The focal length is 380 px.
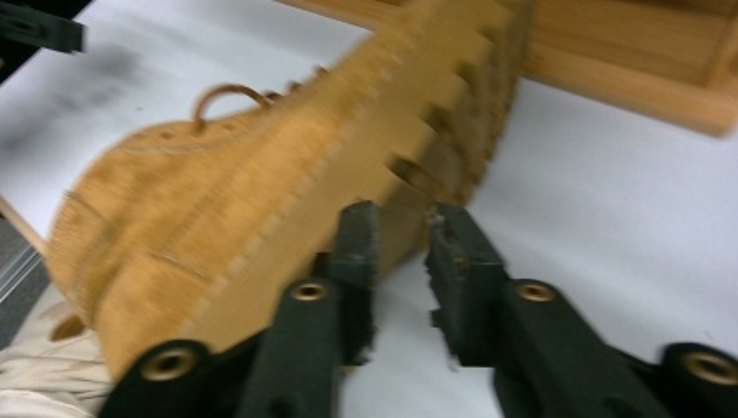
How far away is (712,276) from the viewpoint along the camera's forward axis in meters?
0.180

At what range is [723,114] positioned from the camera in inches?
7.81

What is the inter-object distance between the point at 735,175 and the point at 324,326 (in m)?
0.242

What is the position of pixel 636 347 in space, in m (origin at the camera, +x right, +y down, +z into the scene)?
(0.126, 0.065, 0.176)

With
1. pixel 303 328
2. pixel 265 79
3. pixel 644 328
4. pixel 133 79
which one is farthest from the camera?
pixel 133 79

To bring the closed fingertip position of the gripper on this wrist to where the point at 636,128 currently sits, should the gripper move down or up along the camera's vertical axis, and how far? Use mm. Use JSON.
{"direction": "up", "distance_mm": 53}

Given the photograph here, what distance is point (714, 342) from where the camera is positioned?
0.170 metres

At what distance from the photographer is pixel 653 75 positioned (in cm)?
22.0

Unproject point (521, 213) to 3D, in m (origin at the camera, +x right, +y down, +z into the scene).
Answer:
(0.086, 0.003, 0.213)

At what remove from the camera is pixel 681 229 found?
0.191 meters

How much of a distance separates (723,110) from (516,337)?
22.3cm

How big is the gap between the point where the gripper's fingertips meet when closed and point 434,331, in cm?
10.7

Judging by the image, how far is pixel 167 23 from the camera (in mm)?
371

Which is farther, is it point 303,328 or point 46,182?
point 46,182

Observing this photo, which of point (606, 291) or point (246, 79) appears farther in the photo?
point (246, 79)

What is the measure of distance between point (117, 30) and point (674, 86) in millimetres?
479

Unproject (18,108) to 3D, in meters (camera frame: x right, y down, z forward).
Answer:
(-0.346, -0.099, 0.372)

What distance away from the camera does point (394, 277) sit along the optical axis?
0.214m

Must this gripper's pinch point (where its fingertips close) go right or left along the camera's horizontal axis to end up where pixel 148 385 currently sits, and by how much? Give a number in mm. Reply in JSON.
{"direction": "left", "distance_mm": 41}

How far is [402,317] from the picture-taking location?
20.5 centimetres

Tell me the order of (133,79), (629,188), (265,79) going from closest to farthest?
1. (629,188)
2. (265,79)
3. (133,79)

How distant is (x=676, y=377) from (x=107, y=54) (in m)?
0.477

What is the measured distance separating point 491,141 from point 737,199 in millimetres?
124

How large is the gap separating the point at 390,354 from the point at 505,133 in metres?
0.148

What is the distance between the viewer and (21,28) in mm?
265

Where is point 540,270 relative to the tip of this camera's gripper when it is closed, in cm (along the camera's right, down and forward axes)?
(8.2, 2.6, 8.6)
